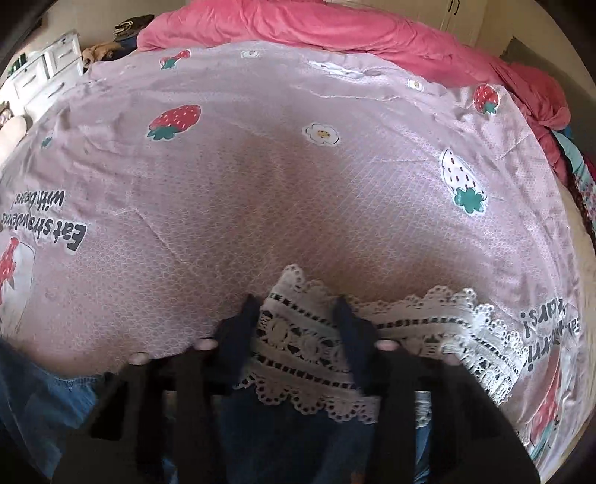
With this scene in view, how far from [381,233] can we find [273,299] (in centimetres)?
8.3

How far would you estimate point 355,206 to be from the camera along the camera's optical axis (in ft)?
0.496

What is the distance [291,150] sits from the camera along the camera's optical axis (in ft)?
0.564

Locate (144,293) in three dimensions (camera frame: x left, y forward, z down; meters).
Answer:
(0.088, 0.110, 0.029)

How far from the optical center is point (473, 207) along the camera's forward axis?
16.5 cm

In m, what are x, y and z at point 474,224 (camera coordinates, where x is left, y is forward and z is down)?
(-0.157, 0.156, -0.018)

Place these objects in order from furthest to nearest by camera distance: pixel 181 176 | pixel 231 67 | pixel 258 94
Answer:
pixel 231 67
pixel 258 94
pixel 181 176

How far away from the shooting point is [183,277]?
0.118m

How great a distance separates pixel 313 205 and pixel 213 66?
305 mm

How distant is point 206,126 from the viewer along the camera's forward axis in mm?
181

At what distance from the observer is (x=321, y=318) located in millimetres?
112

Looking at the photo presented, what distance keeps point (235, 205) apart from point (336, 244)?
0.225 feet

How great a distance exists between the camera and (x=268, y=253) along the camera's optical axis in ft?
0.427

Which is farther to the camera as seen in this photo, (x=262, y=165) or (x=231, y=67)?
(x=231, y=67)

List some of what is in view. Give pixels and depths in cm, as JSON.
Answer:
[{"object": "strawberry-print bed sheet", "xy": [261, 179], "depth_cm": 15.5}]

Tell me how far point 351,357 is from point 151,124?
26.5 cm

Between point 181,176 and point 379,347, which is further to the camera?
point 181,176

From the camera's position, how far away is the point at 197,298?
11.4cm
